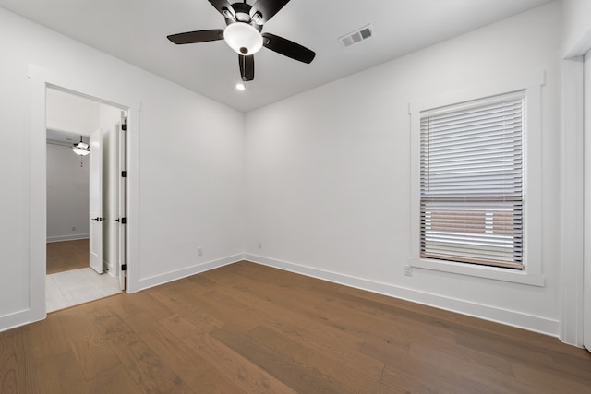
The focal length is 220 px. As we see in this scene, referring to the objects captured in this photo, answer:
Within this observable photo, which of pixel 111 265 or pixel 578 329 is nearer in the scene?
pixel 578 329

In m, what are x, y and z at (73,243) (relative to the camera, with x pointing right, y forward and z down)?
(-6.16, 6.17, 1.28)

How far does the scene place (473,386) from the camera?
58.2 inches

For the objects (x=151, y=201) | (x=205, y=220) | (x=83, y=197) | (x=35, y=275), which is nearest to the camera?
(x=35, y=275)

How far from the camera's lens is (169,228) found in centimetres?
329

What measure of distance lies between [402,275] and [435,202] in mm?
958

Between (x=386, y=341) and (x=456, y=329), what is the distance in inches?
29.1

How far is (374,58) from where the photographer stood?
9.08 ft

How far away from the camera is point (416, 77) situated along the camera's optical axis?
2.64 metres

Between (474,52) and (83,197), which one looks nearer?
(474,52)

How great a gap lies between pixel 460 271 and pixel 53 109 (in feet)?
21.1

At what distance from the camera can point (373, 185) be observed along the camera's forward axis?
2.93m

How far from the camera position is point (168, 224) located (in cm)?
329

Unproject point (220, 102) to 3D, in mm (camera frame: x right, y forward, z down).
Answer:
(-1354, 4004, -1695)

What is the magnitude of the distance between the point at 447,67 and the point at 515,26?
575 millimetres

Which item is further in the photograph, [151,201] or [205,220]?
[205,220]

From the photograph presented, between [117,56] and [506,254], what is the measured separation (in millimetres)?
4902

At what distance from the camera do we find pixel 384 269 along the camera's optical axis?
284 cm

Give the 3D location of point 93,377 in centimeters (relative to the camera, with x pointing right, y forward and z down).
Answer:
(-139, 154, 125)

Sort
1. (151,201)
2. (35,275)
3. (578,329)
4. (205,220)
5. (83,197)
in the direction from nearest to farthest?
(578,329)
(35,275)
(151,201)
(205,220)
(83,197)

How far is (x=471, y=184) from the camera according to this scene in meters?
2.37

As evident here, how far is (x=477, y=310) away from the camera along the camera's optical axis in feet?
7.46

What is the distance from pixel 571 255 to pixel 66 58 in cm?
520
